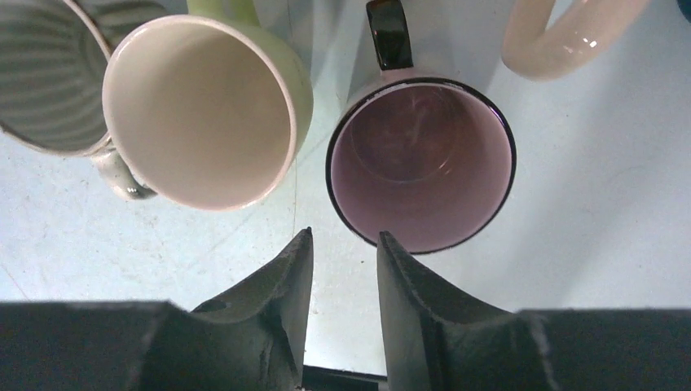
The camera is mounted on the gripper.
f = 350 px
the surface at (109, 222) vs the surface at (255, 48), which is further away
Answer:
surface at (109, 222)
Camera distance of the surface at (349, 258) in inches? Digits only.
Answer:
11.5
how far apart the surface at (44, 83) and the surface at (480, 264)
Answer in inches. Digits only.
Answer:
12.7
Judging from the image, how far is the surface at (255, 48) from the surface at (349, 258) in inches? Digits only.
Answer:
7.8
Please report the distance between the lens and the surface at (187, 86). Answer in inches. Digits only.
Answer:
7.1
Assess if the surface at (44, 83) is at a larger distance from the camera than the surface at (480, 264).
Answer:
no
Depth reading at the surface at (420, 363) in inches? Digits only.
Answer:
2.7
